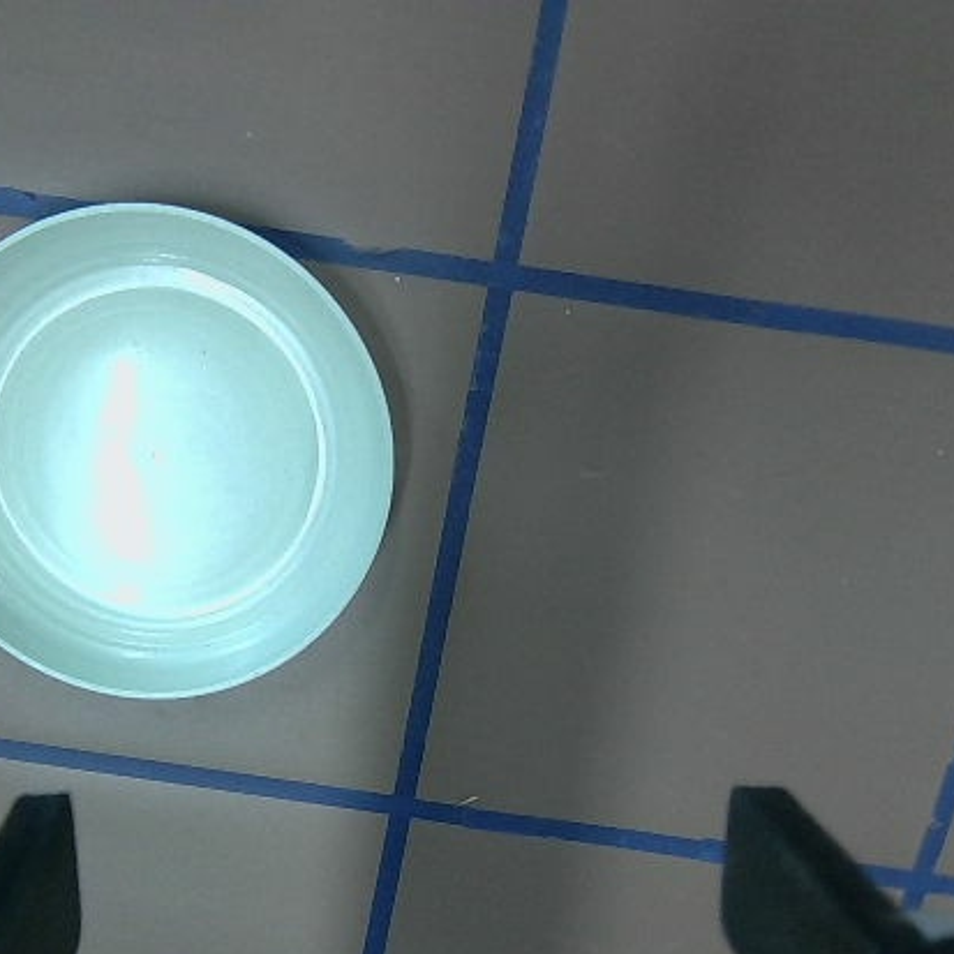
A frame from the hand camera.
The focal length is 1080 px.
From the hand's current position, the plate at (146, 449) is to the left.
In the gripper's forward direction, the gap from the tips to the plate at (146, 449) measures 29 cm.
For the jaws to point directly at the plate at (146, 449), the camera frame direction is up.
